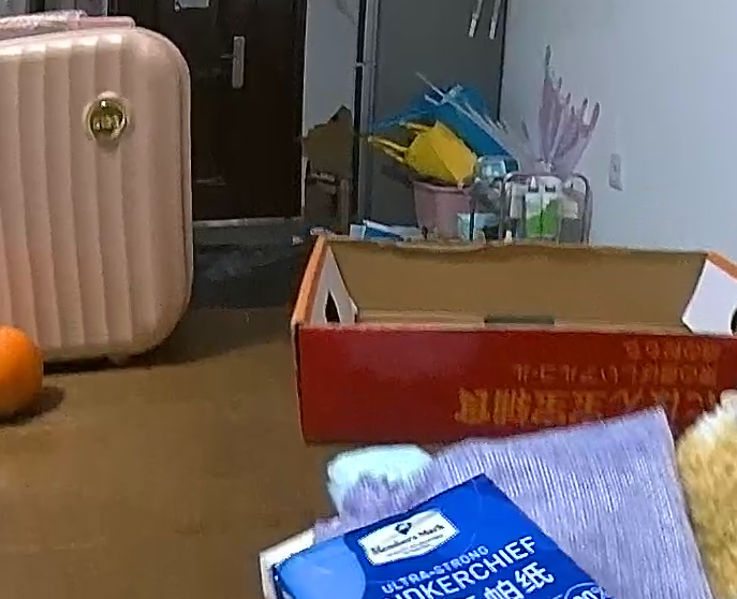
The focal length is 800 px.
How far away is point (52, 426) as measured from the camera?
1.571 feet

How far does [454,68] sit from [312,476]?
288.0cm

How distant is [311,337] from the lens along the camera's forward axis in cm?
42.9

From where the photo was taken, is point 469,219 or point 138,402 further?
point 469,219

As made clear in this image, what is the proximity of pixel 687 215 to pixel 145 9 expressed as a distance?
3.855 metres

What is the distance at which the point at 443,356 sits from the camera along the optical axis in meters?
0.432

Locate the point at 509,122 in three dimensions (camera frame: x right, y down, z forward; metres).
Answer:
(0.514, -0.682, 2.993)

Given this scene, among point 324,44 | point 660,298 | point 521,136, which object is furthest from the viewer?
point 324,44

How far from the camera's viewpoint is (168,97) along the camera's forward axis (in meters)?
0.528

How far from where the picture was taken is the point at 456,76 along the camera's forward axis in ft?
10.157

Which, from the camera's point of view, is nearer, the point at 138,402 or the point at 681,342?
the point at 681,342

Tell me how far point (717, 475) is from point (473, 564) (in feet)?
0.468

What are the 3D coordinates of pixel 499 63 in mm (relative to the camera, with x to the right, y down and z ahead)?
(490, -953, 3101)

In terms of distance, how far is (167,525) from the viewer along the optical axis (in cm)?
37.1

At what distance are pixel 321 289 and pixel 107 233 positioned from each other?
0.509 ft

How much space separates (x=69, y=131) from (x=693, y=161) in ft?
4.659

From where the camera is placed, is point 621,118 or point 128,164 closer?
point 128,164

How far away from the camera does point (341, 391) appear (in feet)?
1.438

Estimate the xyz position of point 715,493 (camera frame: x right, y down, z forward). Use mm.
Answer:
(117, 64, 248)

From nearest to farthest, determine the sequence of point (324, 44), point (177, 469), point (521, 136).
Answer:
point (177, 469) → point (521, 136) → point (324, 44)

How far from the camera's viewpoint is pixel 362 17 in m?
3.031

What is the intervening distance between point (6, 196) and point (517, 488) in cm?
42.4

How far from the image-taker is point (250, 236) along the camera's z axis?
180.02 inches
